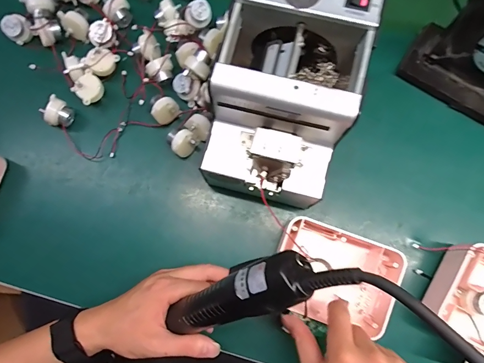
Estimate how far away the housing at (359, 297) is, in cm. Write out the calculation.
Opposite edges: (279, 241), (401, 283)
Actual size ≈ 14.1 cm
Apparent size = √((401 − 279)² + (283 − 241)²) = 129 px
Focal length ≈ 330 px
Distance from the camera = focal length × actual size ÷ apparent size = 330 × 14.1 ÷ 129 = 36.1 cm
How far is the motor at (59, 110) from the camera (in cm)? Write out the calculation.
Opposite edges: (46, 104), (71, 124)
Actual size ≈ 3.9 cm
Apparent size = √((71 − 46)² + (124 − 104)²) = 32 px
Distance from the camera = focal length × actual size ÷ apparent size = 330 × 3.9 ÷ 32 = 40.2 cm
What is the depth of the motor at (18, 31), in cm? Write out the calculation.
Opposite edges: (4, 15), (30, 40)
Actual size ≈ 4.7 cm
Apparent size = √((30 − 4)² + (40 − 15)²) = 36 px
Distance from the camera = focal length × actual size ÷ apparent size = 330 × 4.7 ÷ 36 = 43.1 cm
